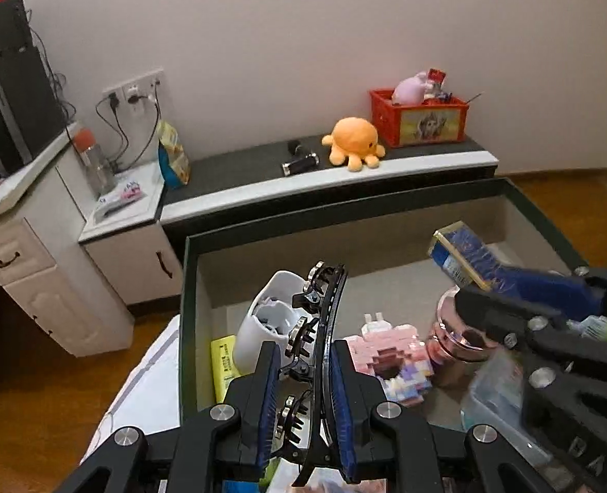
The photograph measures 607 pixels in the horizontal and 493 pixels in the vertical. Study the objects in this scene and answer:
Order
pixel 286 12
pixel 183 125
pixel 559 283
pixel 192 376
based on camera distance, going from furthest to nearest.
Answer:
pixel 183 125 → pixel 286 12 → pixel 192 376 → pixel 559 283

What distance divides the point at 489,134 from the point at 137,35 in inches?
61.39

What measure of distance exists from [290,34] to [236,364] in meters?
1.08

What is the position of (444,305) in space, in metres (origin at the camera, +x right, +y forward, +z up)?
(0.075, 0.156, -0.030)

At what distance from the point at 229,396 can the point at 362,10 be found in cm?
120.8

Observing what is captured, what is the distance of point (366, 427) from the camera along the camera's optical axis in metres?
0.07

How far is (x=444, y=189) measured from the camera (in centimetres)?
23.8

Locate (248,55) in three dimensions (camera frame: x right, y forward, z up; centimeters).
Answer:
(-18.2, 93.2, 65.4)

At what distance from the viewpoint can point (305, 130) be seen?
1.16 meters

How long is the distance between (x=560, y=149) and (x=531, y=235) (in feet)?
6.44

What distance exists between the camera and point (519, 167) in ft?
4.85

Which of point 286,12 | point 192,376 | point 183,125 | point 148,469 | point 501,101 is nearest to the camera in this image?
point 148,469

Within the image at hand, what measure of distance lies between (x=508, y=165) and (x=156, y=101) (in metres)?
1.71

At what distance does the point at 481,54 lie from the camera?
1028 mm

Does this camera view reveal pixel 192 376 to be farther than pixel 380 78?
No

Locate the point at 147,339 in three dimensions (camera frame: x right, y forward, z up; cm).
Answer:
(-58.1, 104.4, -33.6)

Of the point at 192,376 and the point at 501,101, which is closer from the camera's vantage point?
the point at 192,376

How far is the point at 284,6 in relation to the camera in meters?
0.84

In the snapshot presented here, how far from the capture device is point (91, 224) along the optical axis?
2.851ft

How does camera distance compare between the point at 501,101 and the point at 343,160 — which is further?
the point at 501,101

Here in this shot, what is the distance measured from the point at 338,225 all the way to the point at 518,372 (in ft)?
0.53

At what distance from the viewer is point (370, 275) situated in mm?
245

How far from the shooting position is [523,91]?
1160mm
